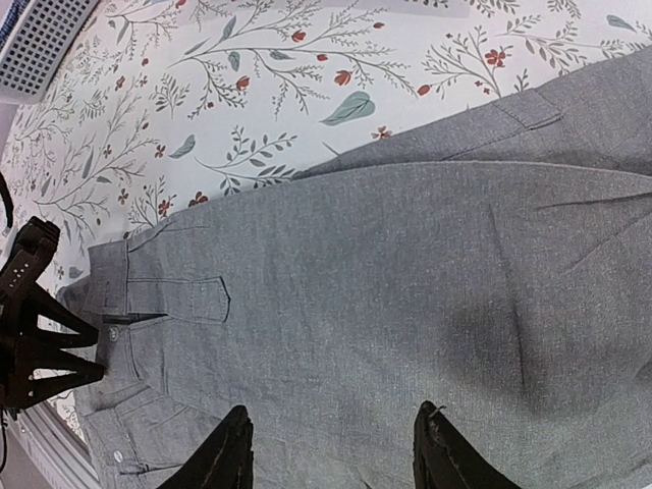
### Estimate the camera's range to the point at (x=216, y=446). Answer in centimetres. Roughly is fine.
7 centimetres.

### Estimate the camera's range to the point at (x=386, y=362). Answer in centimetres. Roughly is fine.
16 centimetres.

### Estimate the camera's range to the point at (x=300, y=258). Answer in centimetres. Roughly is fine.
19 centimetres.

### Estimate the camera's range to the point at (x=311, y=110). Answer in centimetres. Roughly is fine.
21 centimetres.

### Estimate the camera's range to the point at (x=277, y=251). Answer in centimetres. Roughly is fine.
19 centimetres.

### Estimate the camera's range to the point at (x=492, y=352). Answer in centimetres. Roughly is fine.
14 centimetres.

